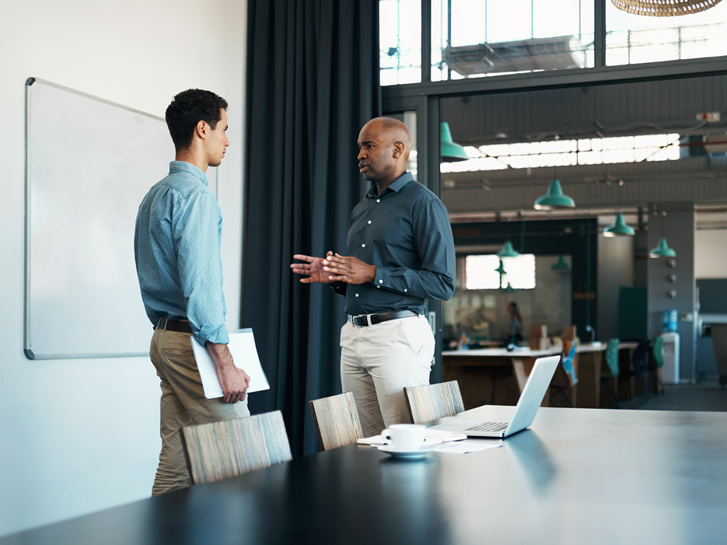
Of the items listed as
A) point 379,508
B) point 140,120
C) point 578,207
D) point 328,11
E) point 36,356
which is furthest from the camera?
point 578,207

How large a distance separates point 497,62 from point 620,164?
974 cm

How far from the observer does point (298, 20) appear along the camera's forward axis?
4637mm

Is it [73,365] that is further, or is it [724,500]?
[73,365]

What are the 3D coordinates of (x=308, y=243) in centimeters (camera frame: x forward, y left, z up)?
(458, 31, 16)

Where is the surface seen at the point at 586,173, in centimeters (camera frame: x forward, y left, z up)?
(1375, -389, 172)

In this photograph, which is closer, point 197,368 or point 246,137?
point 197,368

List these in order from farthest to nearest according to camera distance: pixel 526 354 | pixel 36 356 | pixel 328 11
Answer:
pixel 526 354 > pixel 328 11 > pixel 36 356

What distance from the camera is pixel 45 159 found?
3.29 meters

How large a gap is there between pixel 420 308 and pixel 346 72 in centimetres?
203

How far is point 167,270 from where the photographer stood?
94.6 inches

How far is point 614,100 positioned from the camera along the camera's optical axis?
35.2 ft

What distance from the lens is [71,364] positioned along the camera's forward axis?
3.43m

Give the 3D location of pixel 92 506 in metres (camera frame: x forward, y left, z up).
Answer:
(3.51, 1.17, -1.01)

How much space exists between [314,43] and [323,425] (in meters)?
3.12

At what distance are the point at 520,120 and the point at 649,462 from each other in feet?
32.9

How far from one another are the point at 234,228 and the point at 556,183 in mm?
5834

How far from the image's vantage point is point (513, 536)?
3.56 feet

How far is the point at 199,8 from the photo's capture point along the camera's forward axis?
4388mm

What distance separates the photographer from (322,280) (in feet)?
9.29

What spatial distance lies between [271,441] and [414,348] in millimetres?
1162

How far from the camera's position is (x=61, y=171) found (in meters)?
3.38
